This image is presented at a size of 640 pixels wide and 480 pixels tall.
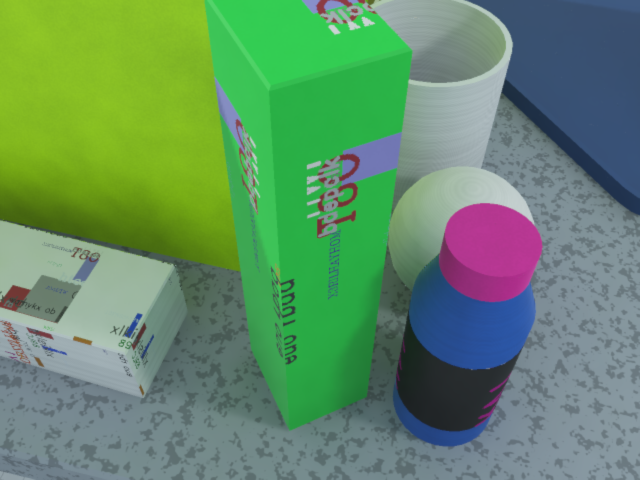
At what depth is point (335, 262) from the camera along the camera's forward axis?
0.683 ft

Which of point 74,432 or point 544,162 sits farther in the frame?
point 544,162

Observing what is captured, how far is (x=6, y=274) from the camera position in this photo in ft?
0.94

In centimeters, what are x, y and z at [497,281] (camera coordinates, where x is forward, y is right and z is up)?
(20.3, 5.3, -1.2)

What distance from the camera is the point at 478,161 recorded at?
0.35 metres

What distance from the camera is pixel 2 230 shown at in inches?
11.96

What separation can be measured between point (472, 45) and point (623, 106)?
0.409ft

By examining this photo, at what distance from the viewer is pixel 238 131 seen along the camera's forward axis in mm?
188

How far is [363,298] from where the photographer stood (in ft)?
0.76

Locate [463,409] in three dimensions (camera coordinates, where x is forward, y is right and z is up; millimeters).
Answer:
(254, 54, -64)

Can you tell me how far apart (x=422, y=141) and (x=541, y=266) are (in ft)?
0.29

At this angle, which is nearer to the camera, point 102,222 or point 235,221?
point 235,221

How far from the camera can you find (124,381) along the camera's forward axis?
0.28 m

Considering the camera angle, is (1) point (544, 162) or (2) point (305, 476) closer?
(2) point (305, 476)

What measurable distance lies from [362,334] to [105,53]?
141 mm

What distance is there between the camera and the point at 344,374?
10.54 inches

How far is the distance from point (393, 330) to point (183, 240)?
0.360ft

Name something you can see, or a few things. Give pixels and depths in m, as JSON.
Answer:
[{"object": "bottle", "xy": [467, 324], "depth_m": 0.218}]
